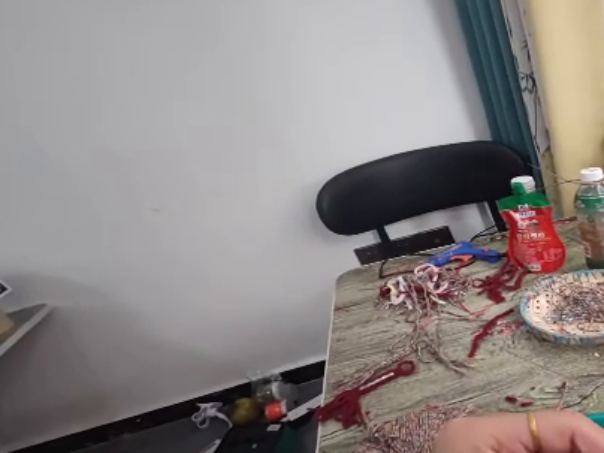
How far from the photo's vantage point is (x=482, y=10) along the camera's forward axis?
2.704 feet

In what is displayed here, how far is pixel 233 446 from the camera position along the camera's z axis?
133.6cm

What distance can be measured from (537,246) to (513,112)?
0.414 metres

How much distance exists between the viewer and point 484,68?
905mm

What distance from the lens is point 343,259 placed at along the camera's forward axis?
131.2cm

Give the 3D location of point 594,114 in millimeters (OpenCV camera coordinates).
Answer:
(493, -268, 714)

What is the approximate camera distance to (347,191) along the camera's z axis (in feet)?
3.335

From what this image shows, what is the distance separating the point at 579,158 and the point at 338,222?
525mm

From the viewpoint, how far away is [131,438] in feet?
5.399

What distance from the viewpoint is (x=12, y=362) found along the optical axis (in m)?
1.494

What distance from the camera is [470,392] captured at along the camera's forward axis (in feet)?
1.702

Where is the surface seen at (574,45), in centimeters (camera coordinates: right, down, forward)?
(41.1, -38.5, 65.3)

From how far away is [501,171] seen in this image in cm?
98.8

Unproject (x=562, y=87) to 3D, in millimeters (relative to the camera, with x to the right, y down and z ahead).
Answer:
(413, -310, 691)
